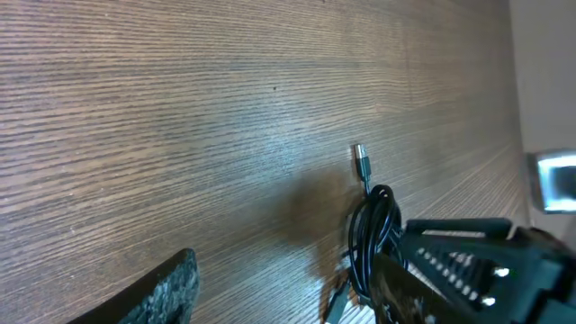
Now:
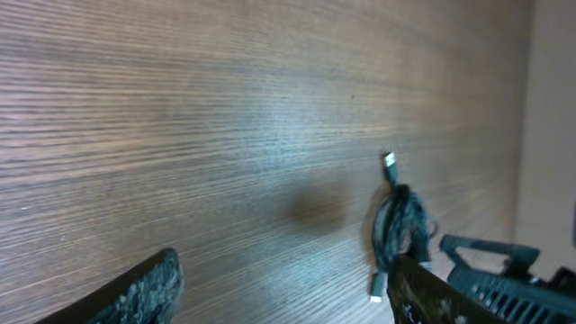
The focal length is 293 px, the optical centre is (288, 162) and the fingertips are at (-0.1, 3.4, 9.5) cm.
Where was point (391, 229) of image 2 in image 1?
[367, 241]
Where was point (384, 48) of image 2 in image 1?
[313, 21]
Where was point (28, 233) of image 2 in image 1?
out of view
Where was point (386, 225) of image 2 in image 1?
[363, 235]
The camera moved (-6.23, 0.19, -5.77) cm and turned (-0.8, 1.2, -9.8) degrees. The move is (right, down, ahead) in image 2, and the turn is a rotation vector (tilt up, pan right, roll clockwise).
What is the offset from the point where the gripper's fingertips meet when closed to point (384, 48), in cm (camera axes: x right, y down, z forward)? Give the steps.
In image 1: (313, 21)
Lens distortion: small
Without the rotation = (313, 21) rotated by (0.8, -1.2, 9.8) degrees = (331, 22)
Parallax in x = 331 - 384 = -53 px
Pixels from centre = 331 - 288 = 43 px
Depth = (focal length · move right - pixels from centre · move ahead) / parallax = (293 · (-6.23) - 43 · (-5.77)) / (-53) = (-1825.39 - (-248.11)) / (-53) = -1577.28 / (-53) = 29.8 cm
Right of the camera ≈ 9.9 cm
Down from the camera ≈ -11.8 cm
Offset = (right, down, depth) - fingertips = (9.9, -11.8, 29.8) - (-0.1, 3.4, 9.5) = (10.0, -15.2, 20.3) cm
Between the fingers? no
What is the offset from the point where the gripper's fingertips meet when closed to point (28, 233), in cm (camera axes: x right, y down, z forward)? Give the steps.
In image 1: out of view, so can't triangulate
Depth ≈ 12.7 cm
Right of the camera = (x - centre x) · depth / focal length = (28 - 288) · 12.7 / 293 = -11.3 cm
Down from the camera = (y - centre y) · depth / focal length = (233 - 162) · 12.7 / 293 = 3.1 cm
Offset = (right, down, depth) - fingertips = (-11.3, 3.1, 12.7) - (-0.1, 3.4, 9.5) = (-11.2, -0.3, 3.2) cm
Between the fingers? no
